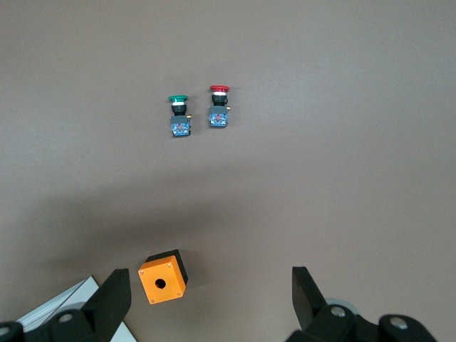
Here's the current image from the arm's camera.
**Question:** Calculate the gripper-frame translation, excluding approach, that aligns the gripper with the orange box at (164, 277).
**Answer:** left by 117 millimetres, down by 195 millimetres

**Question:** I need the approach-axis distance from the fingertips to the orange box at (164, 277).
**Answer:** 367 millimetres

